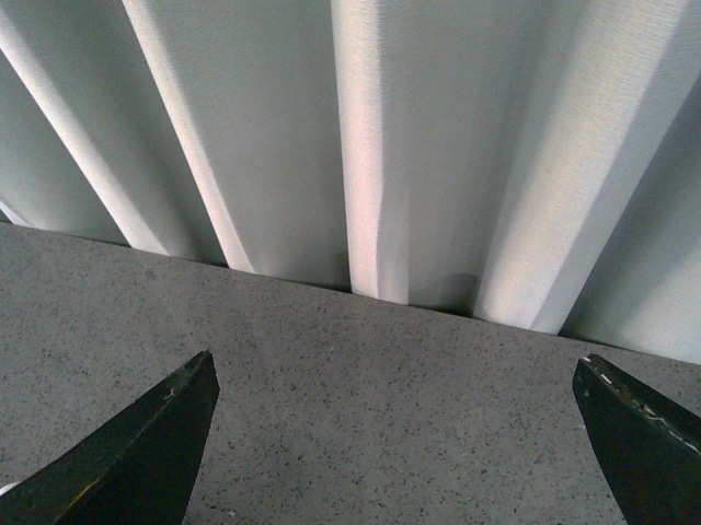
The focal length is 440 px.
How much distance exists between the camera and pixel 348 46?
0.226 meters

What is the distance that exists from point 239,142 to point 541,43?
206 mm

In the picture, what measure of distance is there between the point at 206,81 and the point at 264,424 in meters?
0.244

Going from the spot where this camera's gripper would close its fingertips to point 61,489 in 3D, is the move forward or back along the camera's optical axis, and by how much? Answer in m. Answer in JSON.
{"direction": "back", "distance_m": 0.040}

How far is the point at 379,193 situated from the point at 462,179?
6.6cm

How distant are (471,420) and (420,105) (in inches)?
8.84

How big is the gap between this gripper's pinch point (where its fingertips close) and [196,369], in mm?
41

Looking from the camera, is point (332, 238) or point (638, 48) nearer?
point (638, 48)

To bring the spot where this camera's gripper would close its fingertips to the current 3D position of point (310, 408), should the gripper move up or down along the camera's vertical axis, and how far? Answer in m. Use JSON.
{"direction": "down", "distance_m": 0.086}

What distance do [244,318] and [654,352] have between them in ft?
1.143

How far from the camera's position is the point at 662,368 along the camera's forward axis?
0.343 metres

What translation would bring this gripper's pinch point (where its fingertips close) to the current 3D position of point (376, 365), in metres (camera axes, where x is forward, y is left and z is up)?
(0.256, -0.013, -0.058)

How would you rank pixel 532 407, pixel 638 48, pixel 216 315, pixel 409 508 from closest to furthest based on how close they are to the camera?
pixel 638 48 → pixel 409 508 → pixel 532 407 → pixel 216 315

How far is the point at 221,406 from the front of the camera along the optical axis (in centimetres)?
33.8

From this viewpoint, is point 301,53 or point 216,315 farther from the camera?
point 216,315

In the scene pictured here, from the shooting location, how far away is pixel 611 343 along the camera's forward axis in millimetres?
374

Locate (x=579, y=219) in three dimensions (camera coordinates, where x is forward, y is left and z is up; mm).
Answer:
(264, -139, 30)

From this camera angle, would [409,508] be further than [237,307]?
No

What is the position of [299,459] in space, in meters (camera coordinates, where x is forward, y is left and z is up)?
(0.309, 0.037, -0.137)

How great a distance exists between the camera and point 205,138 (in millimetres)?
304

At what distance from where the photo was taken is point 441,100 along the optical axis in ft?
0.865

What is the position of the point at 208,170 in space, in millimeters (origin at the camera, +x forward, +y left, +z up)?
(327, 107, 74)

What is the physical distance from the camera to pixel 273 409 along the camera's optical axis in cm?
33.5

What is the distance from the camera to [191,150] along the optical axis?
1.035 feet

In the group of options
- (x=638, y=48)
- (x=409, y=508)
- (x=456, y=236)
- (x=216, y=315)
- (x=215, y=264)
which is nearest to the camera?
(x=638, y=48)

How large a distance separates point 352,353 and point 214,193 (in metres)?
0.173

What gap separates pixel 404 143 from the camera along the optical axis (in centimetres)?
27.3
